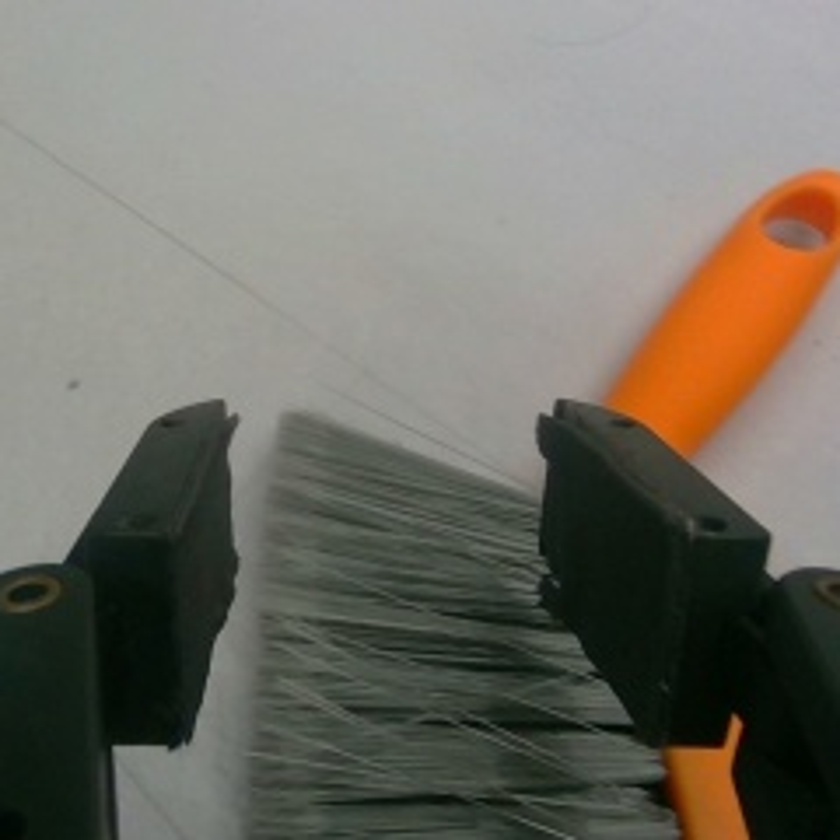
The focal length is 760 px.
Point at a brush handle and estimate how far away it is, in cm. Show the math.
Position in the image: (722, 334)
Edges: (700, 271), (790, 338)
Size in pixels = sqrt((790 - 700)**2 + (338 - 271)**2) = 112 px
True size ~ 2.4 cm
Distance from the camera = focal length * true size / size in pixels = 760 * 2.4 / 112 = 16.3 cm
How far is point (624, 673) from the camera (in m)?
0.081
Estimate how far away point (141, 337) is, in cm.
18.6
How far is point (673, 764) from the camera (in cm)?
11.6
